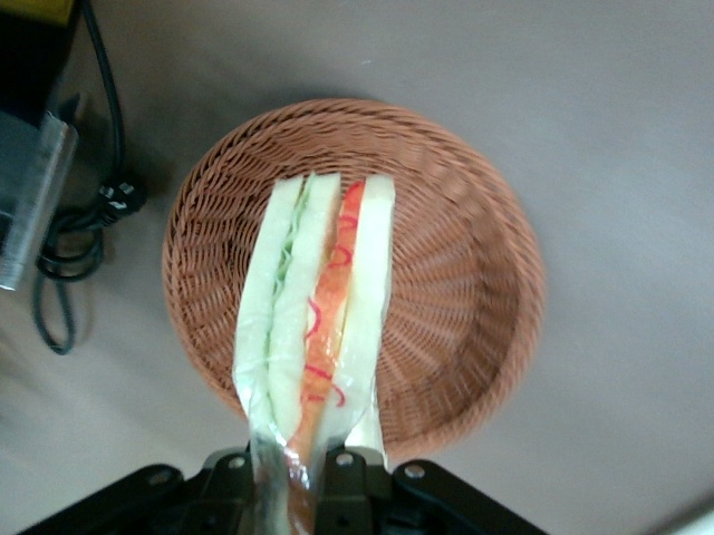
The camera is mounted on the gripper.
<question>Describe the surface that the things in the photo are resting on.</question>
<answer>They are on a plain, smooth, light grey surface.</answer>
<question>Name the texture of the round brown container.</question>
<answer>Woven wicker</answer>
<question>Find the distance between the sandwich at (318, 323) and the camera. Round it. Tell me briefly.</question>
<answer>Seen from the camera, the sandwich at (318, 323) lies at a depth of 15 cm.</answer>
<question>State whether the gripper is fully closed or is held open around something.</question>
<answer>Held open around a wrapped sandwich</answer>
